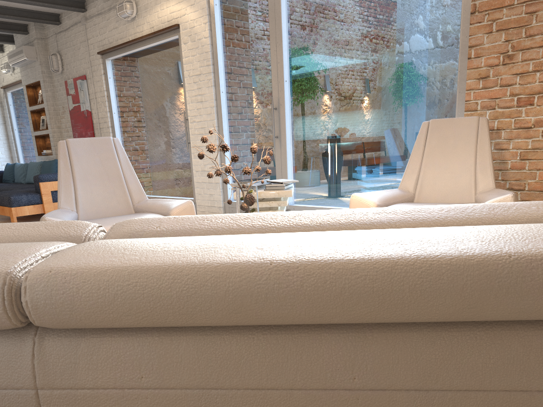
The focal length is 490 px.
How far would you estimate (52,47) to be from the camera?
8739 mm

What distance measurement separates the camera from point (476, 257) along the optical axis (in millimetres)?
602

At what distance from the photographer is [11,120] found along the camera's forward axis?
10.7 metres

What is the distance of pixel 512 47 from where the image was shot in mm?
3686

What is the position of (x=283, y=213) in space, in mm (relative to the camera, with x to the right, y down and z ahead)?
(21, 20, 903)

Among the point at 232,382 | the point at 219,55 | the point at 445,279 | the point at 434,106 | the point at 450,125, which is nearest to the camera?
the point at 445,279

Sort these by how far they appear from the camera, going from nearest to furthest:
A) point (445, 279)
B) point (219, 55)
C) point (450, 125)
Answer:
point (445, 279), point (450, 125), point (219, 55)

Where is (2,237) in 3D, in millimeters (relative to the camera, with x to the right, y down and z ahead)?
(-500, 62, 902)

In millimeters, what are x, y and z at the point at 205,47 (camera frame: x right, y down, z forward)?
(-766, -1759, 5993)

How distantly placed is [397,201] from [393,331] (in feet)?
9.79

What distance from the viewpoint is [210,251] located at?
0.67 metres

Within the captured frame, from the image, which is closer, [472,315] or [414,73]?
[472,315]

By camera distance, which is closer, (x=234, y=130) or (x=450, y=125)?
(x=450, y=125)

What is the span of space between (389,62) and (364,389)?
4.20m

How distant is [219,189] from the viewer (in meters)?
6.14

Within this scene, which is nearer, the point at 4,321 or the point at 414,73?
the point at 4,321

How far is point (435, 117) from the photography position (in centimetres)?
422

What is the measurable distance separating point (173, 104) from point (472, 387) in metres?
6.49

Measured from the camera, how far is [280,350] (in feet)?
2.09

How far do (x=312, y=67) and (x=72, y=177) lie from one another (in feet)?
8.47

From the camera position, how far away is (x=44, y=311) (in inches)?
25.0

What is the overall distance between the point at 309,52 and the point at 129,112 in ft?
11.5

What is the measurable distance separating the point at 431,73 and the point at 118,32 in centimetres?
475
